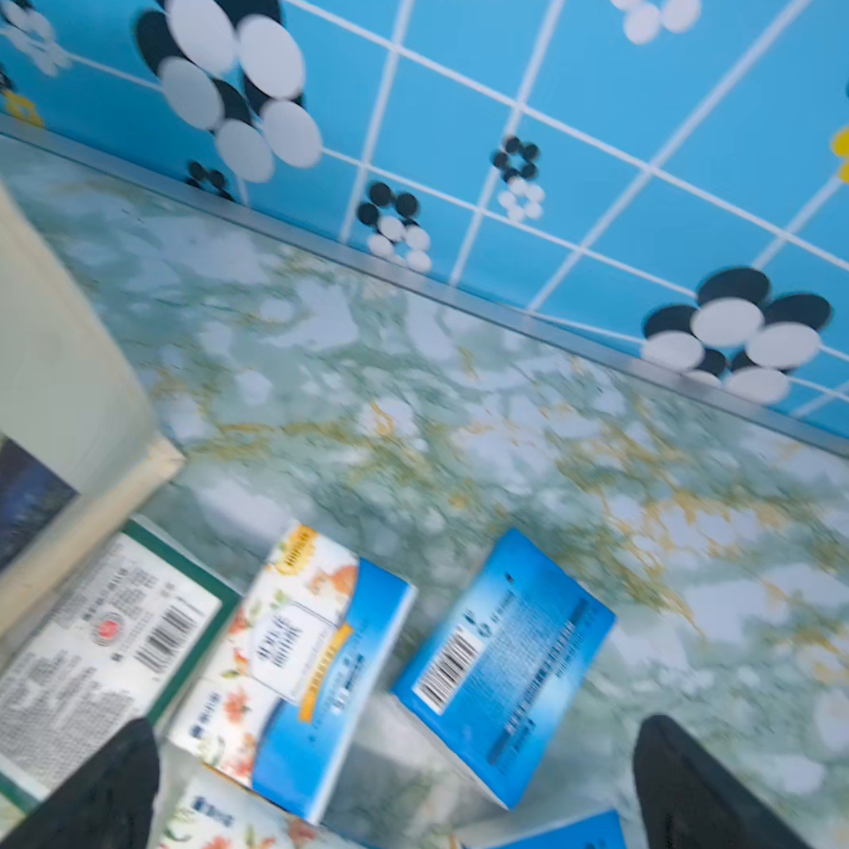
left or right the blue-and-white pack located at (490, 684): right
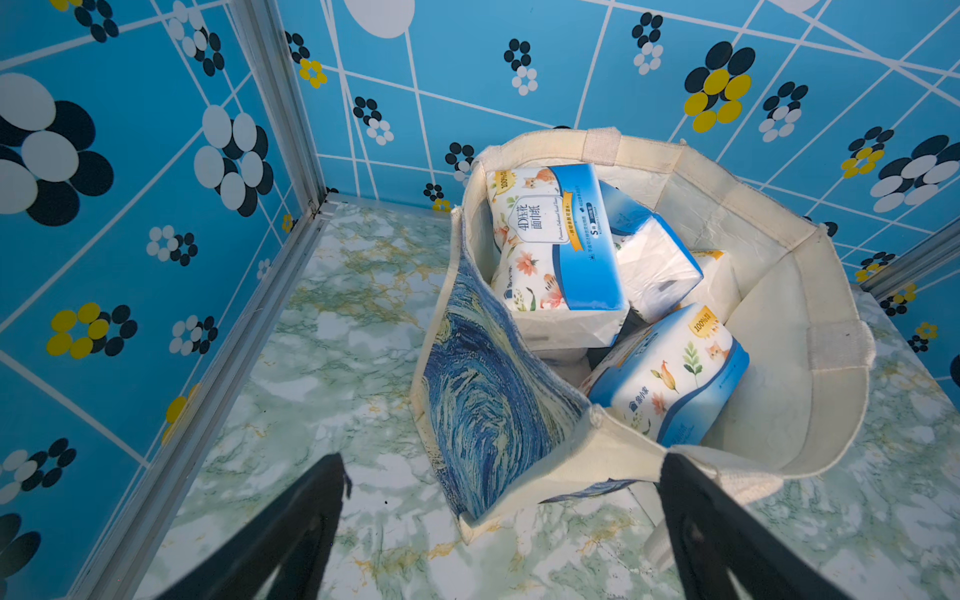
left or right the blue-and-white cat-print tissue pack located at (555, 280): right
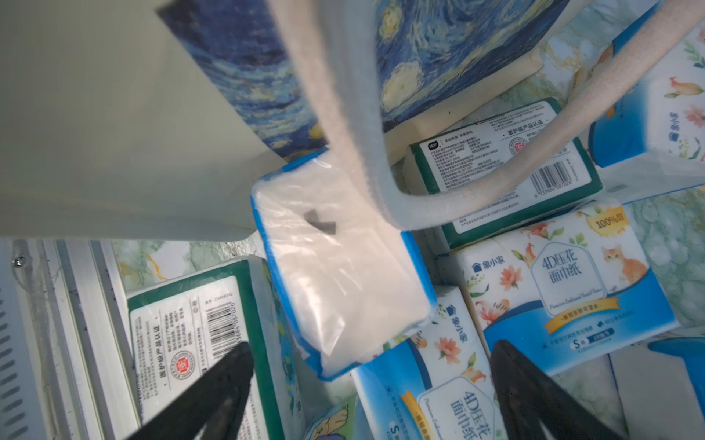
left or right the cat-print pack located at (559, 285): right
